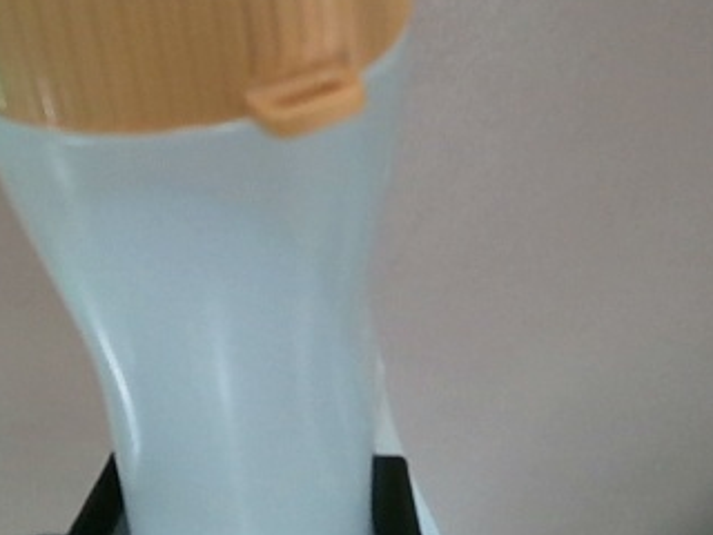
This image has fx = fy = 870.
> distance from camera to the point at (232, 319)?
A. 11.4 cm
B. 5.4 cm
A
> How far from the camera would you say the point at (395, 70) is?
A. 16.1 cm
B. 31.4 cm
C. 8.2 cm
B
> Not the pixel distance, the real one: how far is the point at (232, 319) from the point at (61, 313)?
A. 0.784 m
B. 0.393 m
B
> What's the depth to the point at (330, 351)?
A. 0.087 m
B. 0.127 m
B
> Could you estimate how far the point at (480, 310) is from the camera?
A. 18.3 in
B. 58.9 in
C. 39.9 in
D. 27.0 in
A
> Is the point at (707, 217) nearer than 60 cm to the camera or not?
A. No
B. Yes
B
